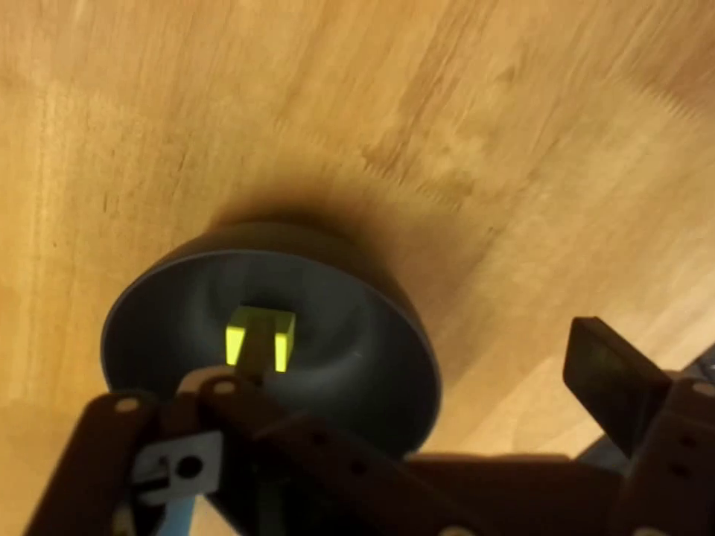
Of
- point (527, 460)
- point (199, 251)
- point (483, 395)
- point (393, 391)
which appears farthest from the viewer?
point (483, 395)

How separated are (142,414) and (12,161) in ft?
0.801

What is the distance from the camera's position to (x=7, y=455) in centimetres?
43.5

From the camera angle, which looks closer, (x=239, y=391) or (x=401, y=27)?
(x=239, y=391)

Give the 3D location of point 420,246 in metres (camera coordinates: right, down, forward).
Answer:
(0.033, -0.012, 0.295)

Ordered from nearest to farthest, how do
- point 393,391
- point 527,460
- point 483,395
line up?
point 527,460, point 393,391, point 483,395

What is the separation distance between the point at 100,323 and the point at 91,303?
1.7 centimetres

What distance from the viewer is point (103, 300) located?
331 millimetres

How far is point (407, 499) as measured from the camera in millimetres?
76

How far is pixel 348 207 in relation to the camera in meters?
0.284

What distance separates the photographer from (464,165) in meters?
0.267

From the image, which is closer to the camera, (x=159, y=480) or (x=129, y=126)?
(x=159, y=480)

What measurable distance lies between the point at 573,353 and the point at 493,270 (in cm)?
14.3

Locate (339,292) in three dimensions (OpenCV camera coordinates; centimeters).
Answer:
(-1.0, 1.4, 31.1)

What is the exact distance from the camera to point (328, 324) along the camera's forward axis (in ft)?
1.075

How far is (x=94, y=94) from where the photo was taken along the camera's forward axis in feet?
0.842

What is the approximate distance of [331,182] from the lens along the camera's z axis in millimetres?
276

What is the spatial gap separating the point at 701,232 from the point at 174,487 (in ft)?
0.903

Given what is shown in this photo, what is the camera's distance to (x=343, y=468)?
0.277 feet

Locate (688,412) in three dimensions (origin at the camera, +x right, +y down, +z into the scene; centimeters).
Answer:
(6.4, 2.8, 11.1)

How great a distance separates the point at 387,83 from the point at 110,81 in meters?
0.131

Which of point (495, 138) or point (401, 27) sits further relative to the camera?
point (495, 138)

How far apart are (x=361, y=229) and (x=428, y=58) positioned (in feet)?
0.302
